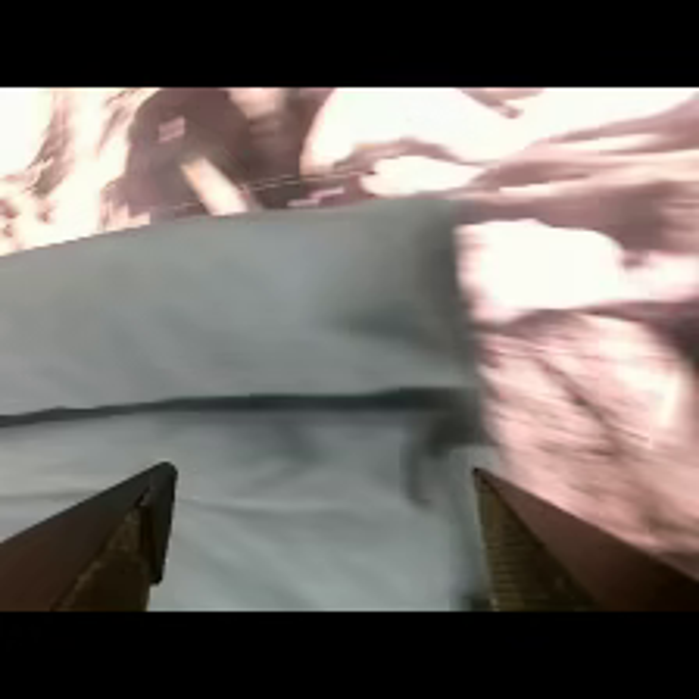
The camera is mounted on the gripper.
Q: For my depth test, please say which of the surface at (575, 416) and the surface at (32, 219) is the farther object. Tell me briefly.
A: The surface at (32, 219) is farther.
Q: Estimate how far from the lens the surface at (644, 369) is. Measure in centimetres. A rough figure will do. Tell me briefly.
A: Roughly 19 centimeters from the viewpoint.
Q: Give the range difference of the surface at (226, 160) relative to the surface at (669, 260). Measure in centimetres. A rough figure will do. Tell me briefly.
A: 4 centimeters behind.
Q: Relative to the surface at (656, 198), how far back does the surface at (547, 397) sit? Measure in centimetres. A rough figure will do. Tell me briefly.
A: The gap is 4 centimeters.
